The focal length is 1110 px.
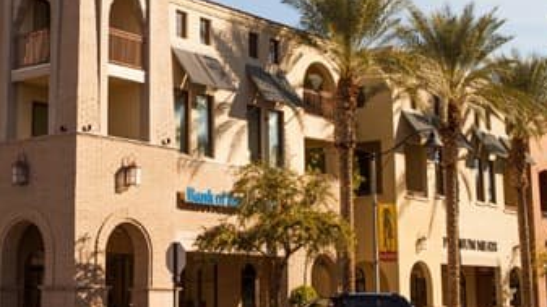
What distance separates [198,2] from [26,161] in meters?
9.28

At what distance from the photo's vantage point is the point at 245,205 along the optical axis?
107 ft

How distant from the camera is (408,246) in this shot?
4561 centimetres

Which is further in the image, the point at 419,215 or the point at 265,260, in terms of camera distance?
the point at 419,215

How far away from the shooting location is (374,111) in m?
46.1

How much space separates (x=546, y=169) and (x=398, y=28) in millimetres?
19277

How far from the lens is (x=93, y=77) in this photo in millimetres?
31061

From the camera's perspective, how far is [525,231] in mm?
51726

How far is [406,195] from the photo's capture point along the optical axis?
150ft

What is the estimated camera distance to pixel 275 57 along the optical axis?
40.7 metres

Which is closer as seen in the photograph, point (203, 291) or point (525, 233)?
point (203, 291)

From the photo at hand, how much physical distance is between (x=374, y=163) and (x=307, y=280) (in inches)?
279

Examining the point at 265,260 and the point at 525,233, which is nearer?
the point at 265,260

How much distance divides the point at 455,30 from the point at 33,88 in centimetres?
1791

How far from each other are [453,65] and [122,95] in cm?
1512

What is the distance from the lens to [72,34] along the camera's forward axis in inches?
1220

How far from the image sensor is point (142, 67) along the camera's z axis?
3303 centimetres

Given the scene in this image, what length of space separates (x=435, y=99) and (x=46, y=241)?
922 inches

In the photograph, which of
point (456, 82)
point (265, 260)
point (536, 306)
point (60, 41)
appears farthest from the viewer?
point (536, 306)

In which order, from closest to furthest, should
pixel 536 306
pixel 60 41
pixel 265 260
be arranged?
1. pixel 60 41
2. pixel 265 260
3. pixel 536 306

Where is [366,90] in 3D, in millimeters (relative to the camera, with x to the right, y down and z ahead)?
(3811, -2633, 46229)

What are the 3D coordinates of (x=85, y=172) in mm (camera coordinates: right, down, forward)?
(-5132, 540, 30033)

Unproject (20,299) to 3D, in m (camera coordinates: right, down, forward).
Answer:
(-7.38, 4.27, 32.21)
